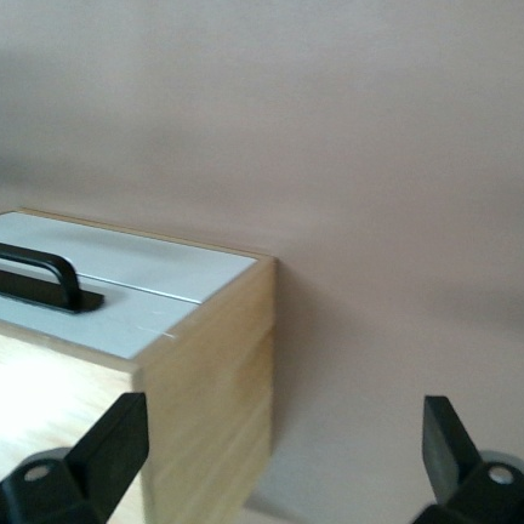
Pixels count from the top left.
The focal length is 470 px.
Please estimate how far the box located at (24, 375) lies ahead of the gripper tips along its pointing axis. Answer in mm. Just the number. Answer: 137
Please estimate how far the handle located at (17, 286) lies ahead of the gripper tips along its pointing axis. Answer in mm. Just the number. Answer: 195
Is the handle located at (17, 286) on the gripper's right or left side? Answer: left
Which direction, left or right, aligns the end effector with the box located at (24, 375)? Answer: left
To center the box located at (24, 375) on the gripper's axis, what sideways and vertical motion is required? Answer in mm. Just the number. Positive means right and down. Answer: -181, 48
